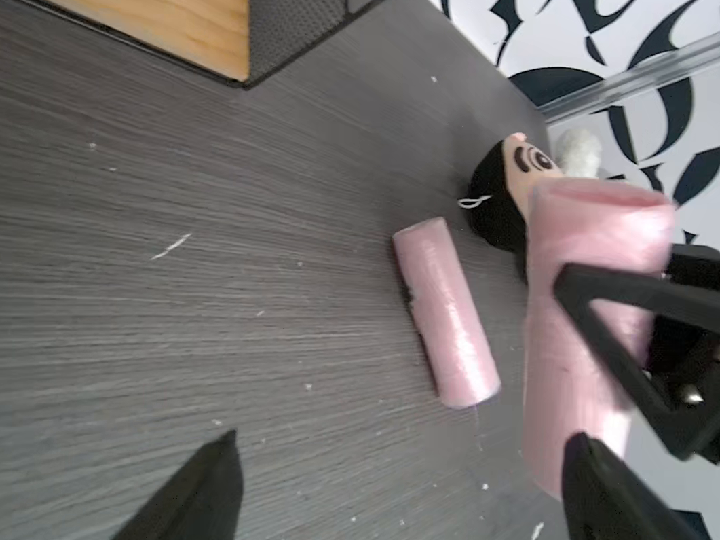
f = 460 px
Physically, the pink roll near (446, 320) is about 14.1 centimeters in length.
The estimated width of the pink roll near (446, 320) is 4.9 centimeters.
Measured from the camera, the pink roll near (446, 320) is 35.2 centimeters away.
